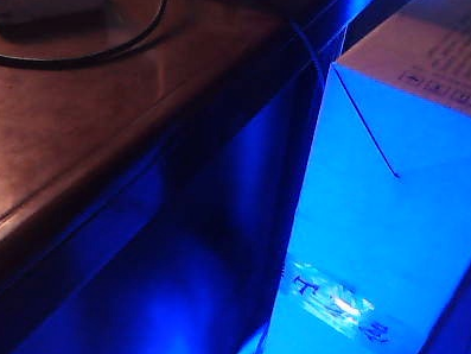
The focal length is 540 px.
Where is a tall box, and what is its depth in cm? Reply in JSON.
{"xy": [437, 102], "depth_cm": 28.2}
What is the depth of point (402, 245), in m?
0.342
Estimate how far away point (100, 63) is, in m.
0.341
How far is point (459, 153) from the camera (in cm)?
28.8
